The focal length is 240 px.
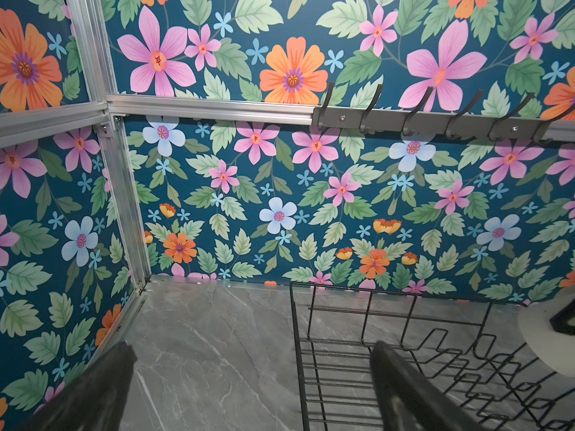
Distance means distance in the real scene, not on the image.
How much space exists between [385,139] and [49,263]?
0.629 meters

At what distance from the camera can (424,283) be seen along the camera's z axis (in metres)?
0.666

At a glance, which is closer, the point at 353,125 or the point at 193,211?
the point at 353,125

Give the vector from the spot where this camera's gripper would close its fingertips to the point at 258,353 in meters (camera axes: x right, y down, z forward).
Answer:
(-0.046, 0.201, 0.370)

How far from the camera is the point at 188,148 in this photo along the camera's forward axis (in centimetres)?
47.8

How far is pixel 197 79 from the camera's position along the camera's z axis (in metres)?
0.424

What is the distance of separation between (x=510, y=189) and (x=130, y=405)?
0.814 metres

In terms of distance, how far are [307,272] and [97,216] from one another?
491 mm

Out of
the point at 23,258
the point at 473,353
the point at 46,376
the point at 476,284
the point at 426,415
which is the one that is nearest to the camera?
the point at 426,415

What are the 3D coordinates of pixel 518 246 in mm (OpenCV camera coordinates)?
(526, 68, 636)

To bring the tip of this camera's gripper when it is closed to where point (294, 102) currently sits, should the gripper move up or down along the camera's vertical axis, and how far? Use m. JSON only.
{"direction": "up", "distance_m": 0.248}

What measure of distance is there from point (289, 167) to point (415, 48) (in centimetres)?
27.6

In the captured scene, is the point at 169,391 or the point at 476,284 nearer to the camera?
the point at 169,391

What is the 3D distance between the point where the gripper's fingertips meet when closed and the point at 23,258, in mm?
415

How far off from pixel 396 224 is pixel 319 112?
0.310m

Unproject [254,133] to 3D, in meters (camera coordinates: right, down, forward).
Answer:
(-0.069, -0.153, 0.478)

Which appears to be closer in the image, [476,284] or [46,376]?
[46,376]

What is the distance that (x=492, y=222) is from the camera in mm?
604

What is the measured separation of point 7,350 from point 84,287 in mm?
141

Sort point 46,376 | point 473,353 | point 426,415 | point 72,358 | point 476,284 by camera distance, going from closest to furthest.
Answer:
point 426,415 → point 46,376 → point 72,358 → point 473,353 → point 476,284

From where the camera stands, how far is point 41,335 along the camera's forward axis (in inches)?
12.81

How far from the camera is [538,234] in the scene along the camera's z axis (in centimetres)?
62.3

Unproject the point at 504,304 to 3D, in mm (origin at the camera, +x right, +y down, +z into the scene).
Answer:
(548, 214, 699)

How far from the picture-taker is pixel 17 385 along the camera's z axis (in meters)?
0.289

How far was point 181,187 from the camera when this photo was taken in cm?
51.2

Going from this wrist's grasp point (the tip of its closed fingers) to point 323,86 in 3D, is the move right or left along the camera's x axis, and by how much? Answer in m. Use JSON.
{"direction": "right", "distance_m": 0.075}

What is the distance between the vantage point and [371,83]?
0.454m
